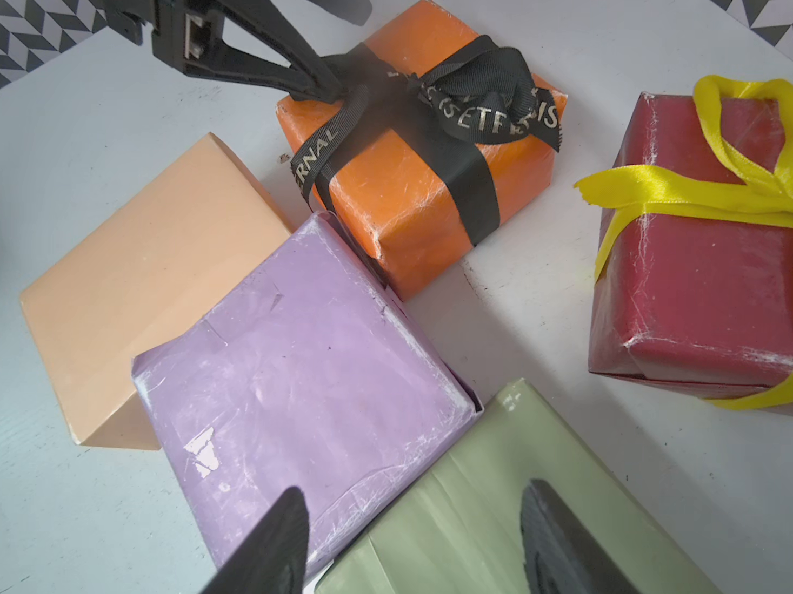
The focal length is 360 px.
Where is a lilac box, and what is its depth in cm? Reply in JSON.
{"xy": [305, 391], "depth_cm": 18.2}
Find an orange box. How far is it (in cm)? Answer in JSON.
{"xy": [391, 200], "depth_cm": 20.9}
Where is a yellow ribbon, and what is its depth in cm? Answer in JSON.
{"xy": [781, 197], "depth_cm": 17.1}
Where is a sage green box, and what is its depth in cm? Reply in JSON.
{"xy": [438, 553], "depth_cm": 16.1}
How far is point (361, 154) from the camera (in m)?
0.222
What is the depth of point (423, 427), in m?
0.167
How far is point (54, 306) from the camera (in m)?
0.245
